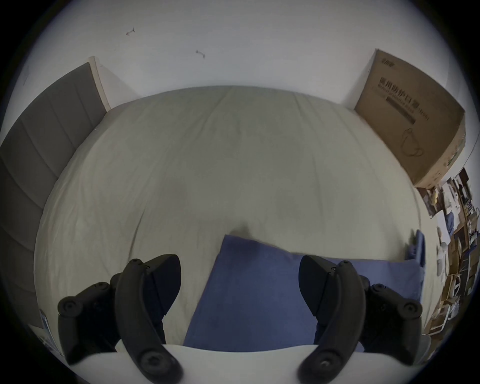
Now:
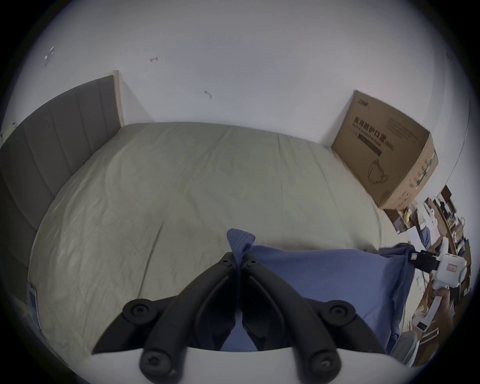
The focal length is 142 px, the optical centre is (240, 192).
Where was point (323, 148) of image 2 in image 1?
[347, 110]
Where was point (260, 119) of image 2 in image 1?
[270, 77]
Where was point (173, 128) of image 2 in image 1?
[161, 99]
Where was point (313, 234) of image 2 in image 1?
[361, 232]
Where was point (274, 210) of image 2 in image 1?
[308, 199]
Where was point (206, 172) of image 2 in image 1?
[200, 145]
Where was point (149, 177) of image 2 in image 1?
[124, 166]
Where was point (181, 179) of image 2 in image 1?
[164, 161]
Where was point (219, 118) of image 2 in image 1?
[217, 79]
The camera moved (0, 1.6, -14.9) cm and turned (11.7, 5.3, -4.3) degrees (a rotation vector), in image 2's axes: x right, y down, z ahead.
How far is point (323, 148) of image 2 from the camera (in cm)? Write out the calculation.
Same point in image 1: (347, 110)
Lens distortion: too large to triangulate
Depth ≈ 84.3 cm
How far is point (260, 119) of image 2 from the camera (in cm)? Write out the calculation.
Same point in image 1: (270, 77)
Lens distortion: too large to triangulate
Depth ≈ 79.0 cm
